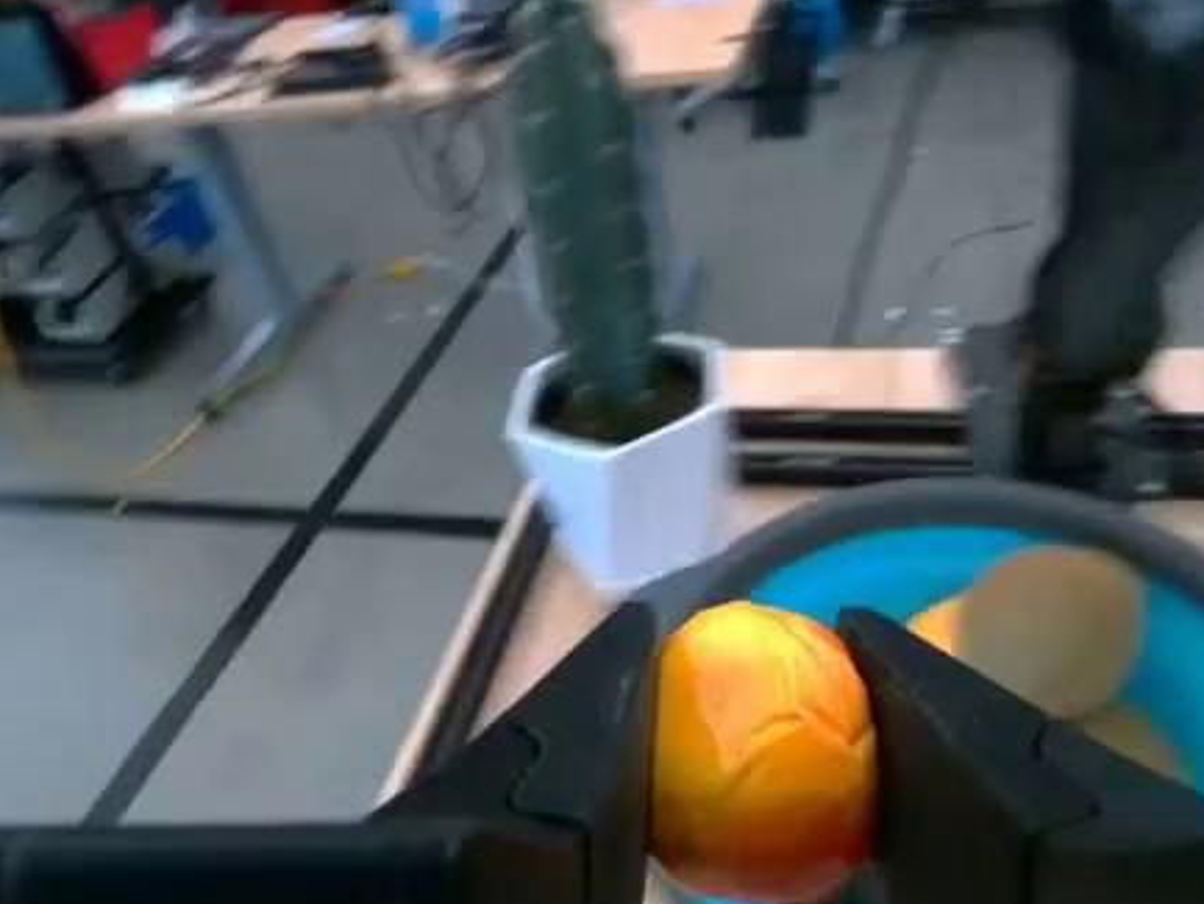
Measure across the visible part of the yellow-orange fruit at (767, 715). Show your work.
Actual size ≈ 2.9 cm
Opposite edges: (756, 901), (774, 610)
Apparent size = √((774 − 756)² + (901 − 610)²) = 292 px
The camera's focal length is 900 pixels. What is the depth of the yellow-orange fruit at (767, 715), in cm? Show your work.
Depth = focal length × actual size ÷ apparent size = 900 × 2.9 ÷ 292 = 8.9 cm
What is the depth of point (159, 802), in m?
1.640
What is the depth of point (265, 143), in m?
4.234
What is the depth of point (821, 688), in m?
0.090
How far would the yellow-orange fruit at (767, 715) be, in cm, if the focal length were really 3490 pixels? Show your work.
Depth = focal length × actual size ÷ apparent size = 3490 × 2.9 ÷ 292 = 34.7 cm
